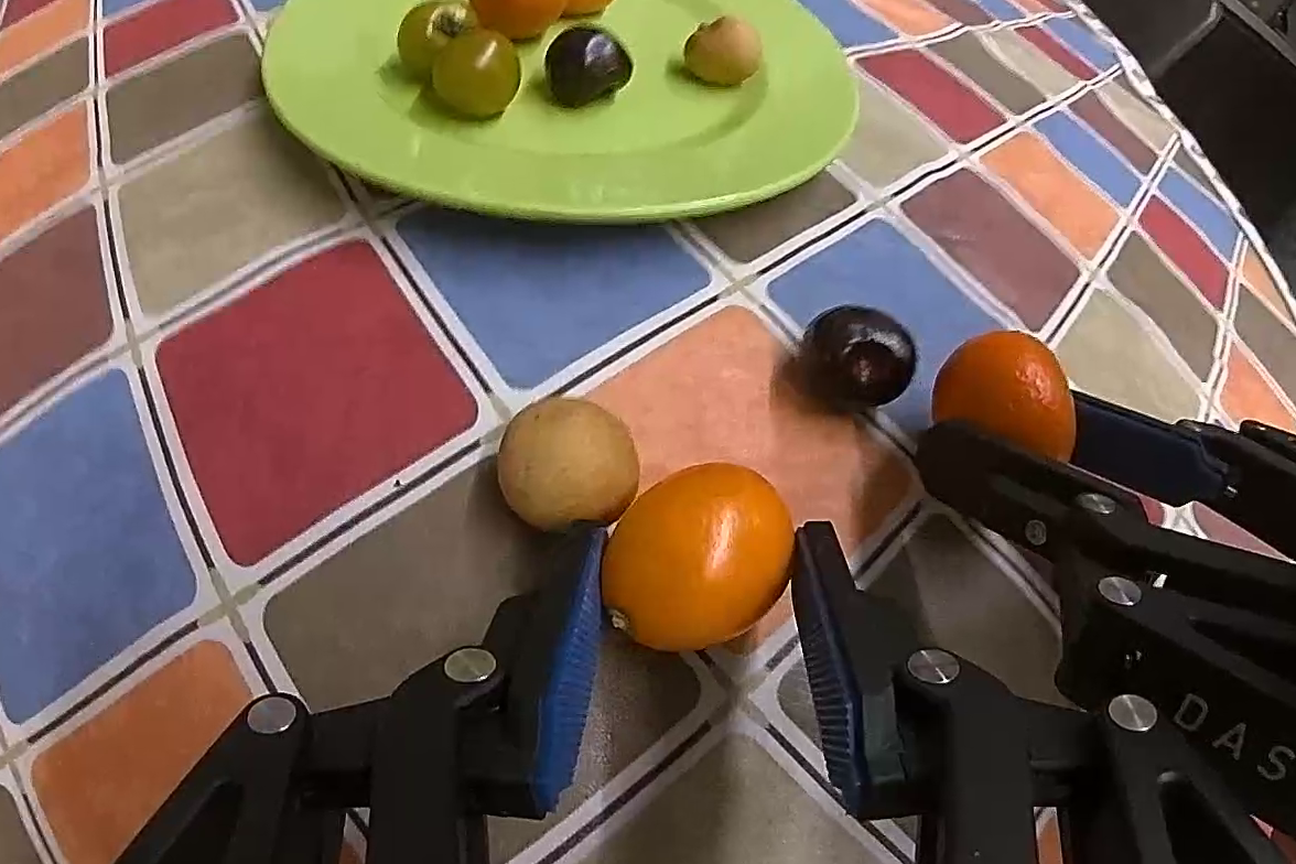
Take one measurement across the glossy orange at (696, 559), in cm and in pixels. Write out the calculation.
Actual span ~ 3.3 cm
Opposite edges: (688, 652), (706, 463)
Span in pixels = sqrt((706 - 688)**2 + (652 - 463)**2) = 190 px
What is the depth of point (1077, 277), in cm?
24.5
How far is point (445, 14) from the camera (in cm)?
18.9
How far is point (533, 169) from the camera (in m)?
0.175
